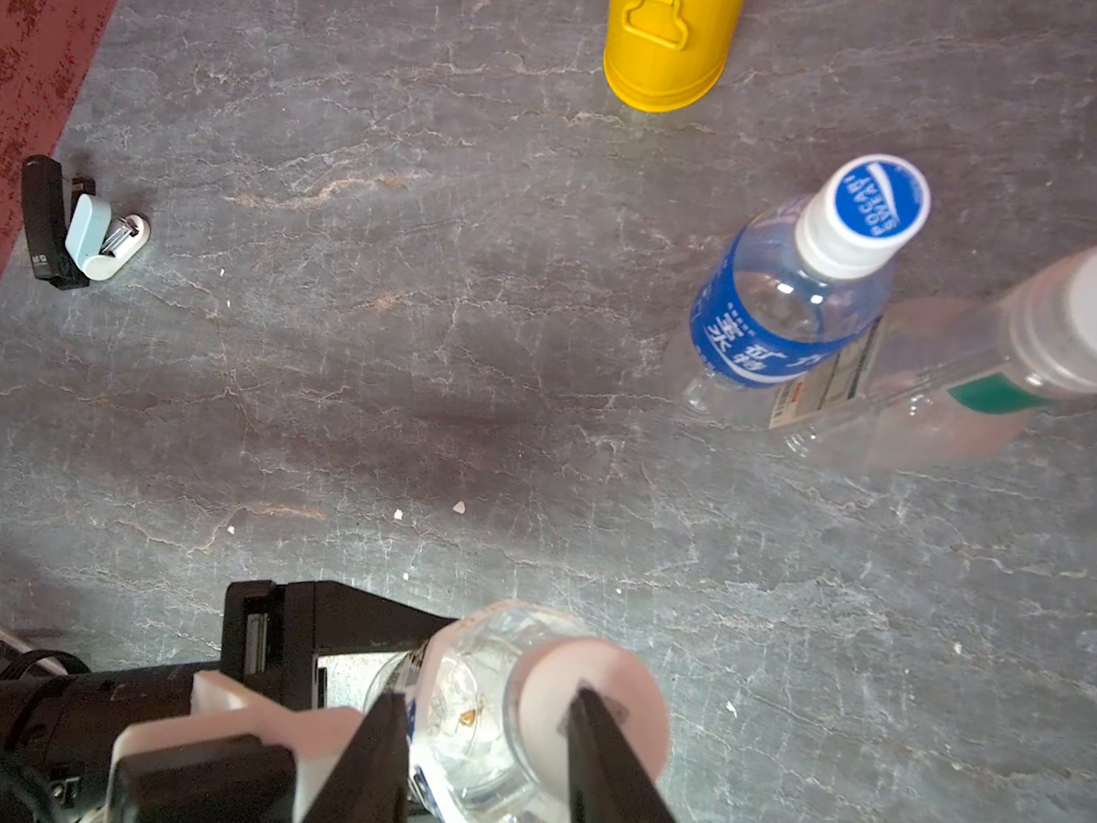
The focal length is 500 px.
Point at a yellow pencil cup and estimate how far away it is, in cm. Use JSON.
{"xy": [670, 39], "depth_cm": 32.6}
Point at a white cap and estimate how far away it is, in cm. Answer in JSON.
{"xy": [869, 209], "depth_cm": 15.7}
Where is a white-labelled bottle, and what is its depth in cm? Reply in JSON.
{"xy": [928, 396], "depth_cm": 20.9}
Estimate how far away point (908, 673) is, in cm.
31.5
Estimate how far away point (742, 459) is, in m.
0.348
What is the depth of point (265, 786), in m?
0.085
